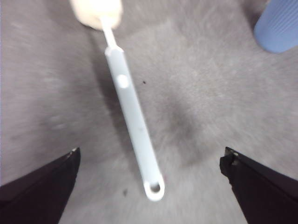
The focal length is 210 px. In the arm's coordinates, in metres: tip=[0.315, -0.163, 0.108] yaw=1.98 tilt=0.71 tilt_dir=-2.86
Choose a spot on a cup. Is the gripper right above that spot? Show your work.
Cup: at (279, 25)
Spot straight below the gripper: (144, 166)
Offset right in the picture: about 0.153 m
Offset up in the picture: about 0.155 m
Picture right, in the arm's axes = (cos(yaw), sin(yaw)) = (cos(1.98), sin(1.98)) = (-0.398, 0.917)
Picture up, in the arm's axes = (-sin(yaw), cos(yaw)) = (-0.917, -0.398)
Move = offset right * picture right + offset up * picture up = 0.153 * (-0.398, 0.917) + 0.155 * (-0.917, -0.398) = (-0.203, 0.079) m
Target = tip + move = (0.315, -0.163) + (-0.203, 0.079) = (0.112, -0.084) m
Length of the move = sqrt((-0.203)^2 + 0.079^2) = 0.218 m
Lined up (within 0.02 m)? 0.218 >= 0.02, so no
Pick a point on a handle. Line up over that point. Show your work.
Handle: at (132, 117)
Spot straight below the gripper: (144, 166)
Offset right in the picture: about -0.012 m
Offset up in the picture: about 0.048 m
Picture right, in the arm's axes = (cos(yaw), sin(yaw)) = (cos(1.98), sin(1.98)) = (-0.398, 0.917)
Picture up, in the arm's axes = (-sin(yaw), cos(yaw)) = (-0.917, -0.398)
Move = offset right * picture right + offset up * picture up = -0.012 * (-0.398, 0.917) + 0.048 * (-0.917, -0.398) = (-0.039, -0.030) m
Target = tip + move = (0.315, -0.163) + (-0.039, -0.030) = (0.276, -0.193) m
Length of the move = sqrt((-0.039)^2 + (-0.030)^2) = 0.049 m
Already lined up (within 0.02 m)? 0.049 >= 0.02, so no
